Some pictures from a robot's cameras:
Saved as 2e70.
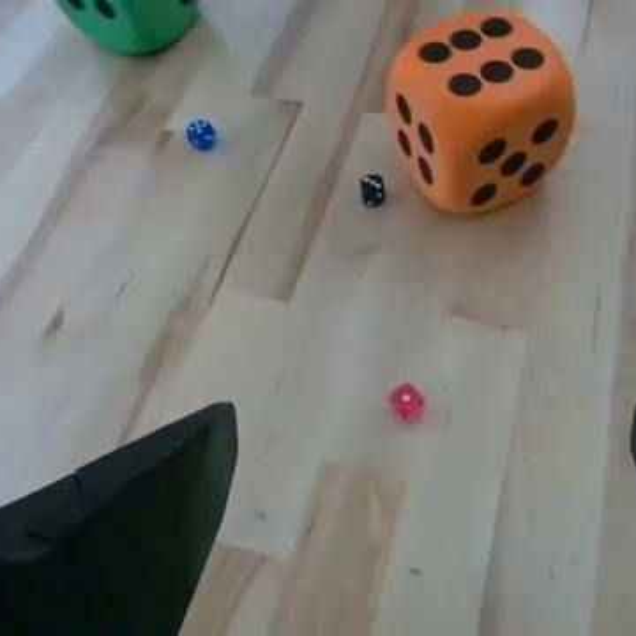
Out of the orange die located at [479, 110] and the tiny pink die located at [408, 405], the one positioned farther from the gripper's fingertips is the orange die.
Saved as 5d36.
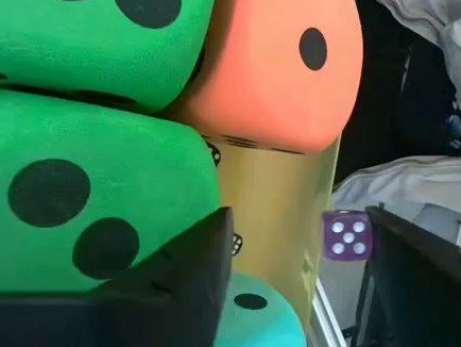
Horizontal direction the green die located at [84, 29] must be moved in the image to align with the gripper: right.
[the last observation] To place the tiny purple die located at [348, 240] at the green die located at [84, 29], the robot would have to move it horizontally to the left in the image.
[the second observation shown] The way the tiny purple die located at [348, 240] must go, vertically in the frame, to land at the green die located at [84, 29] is up.
